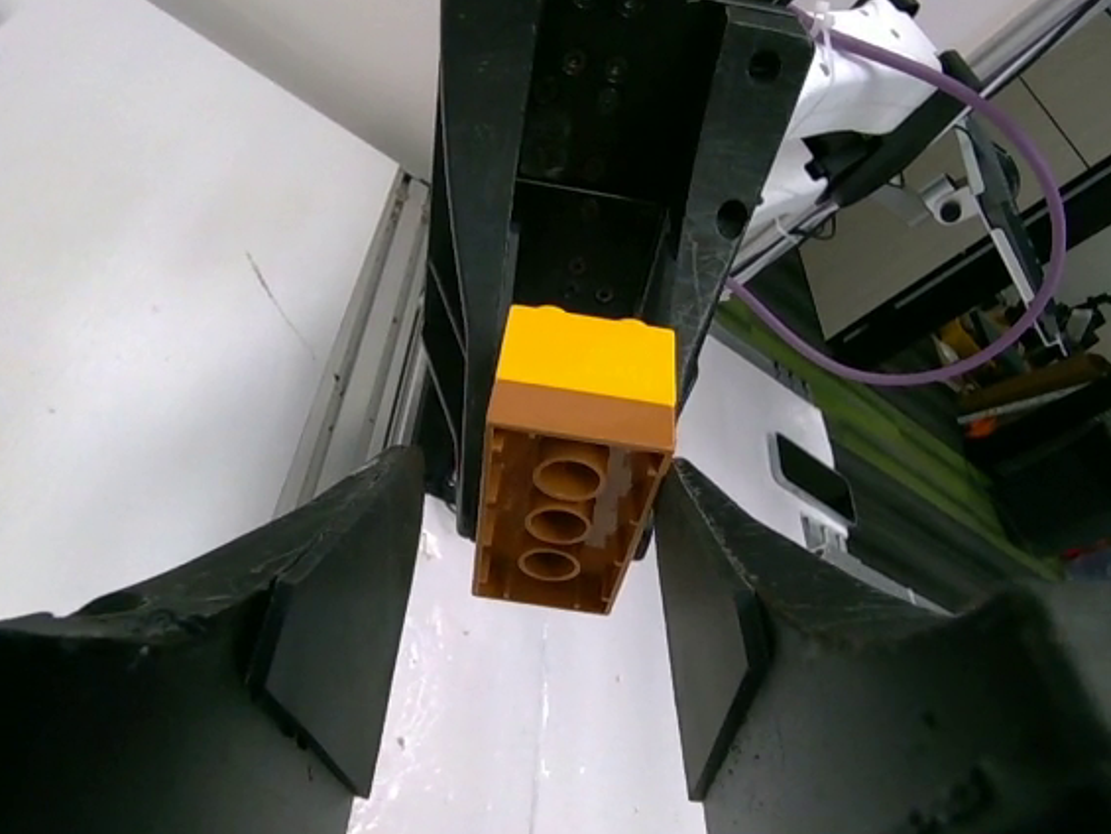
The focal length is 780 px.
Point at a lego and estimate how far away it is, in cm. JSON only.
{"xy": [584, 400], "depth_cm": 13.5}
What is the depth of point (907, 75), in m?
0.420
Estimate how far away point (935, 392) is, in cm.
433.3
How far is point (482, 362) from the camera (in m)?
0.175
